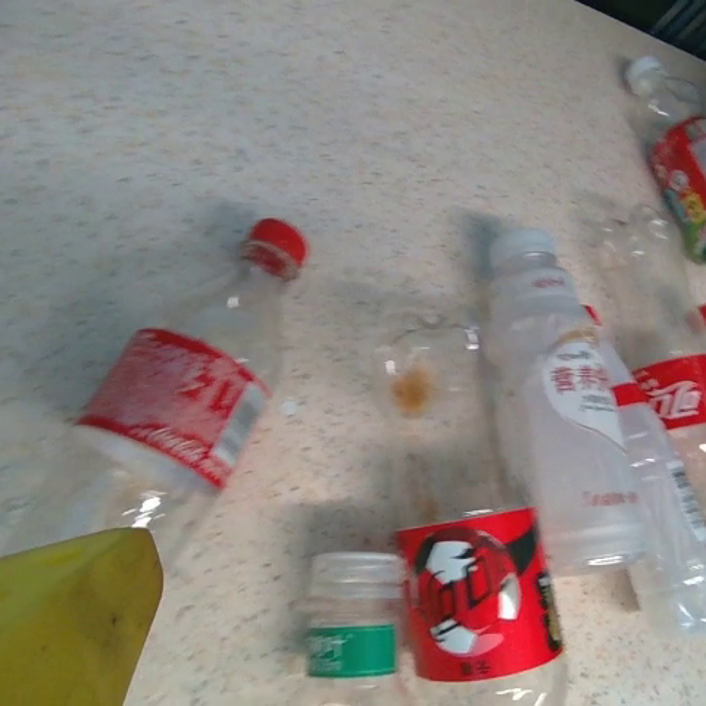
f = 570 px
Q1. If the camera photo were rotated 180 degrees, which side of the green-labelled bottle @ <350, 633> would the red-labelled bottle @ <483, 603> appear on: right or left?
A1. left

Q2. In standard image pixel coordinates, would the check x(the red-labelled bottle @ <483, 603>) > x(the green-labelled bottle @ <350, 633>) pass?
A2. yes

